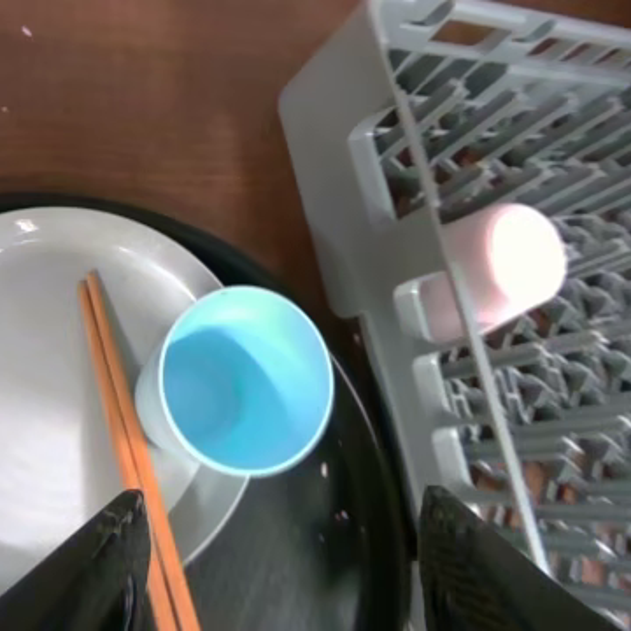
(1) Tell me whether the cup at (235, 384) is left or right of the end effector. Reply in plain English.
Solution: In this image, the cup at (235, 384) sits on the gripper's left.
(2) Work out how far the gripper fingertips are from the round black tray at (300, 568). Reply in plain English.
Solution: The distance from the fingertips to the round black tray is 24.1 centimeters.
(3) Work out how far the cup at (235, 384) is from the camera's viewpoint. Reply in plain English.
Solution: In camera coordinates, the cup at (235, 384) has a depth of 27.8 centimeters.
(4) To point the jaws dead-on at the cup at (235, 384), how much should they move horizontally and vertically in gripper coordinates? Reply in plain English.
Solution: In the gripper's frame, pointing the fingers straight at the cup at (235, 384) calls for a shift of 2.5 centimeters left and 8.0 centimeters down.
